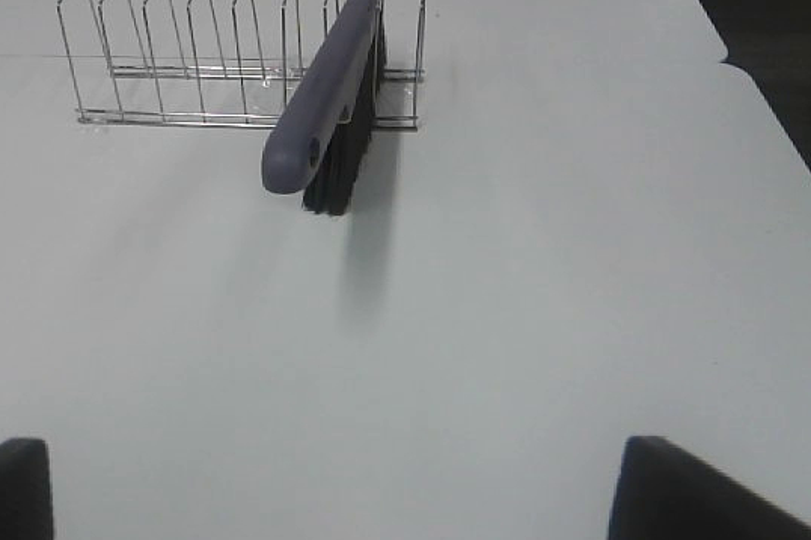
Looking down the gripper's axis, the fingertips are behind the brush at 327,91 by 377 millimetres.
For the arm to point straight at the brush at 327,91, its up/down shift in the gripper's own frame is 23 millimetres up.
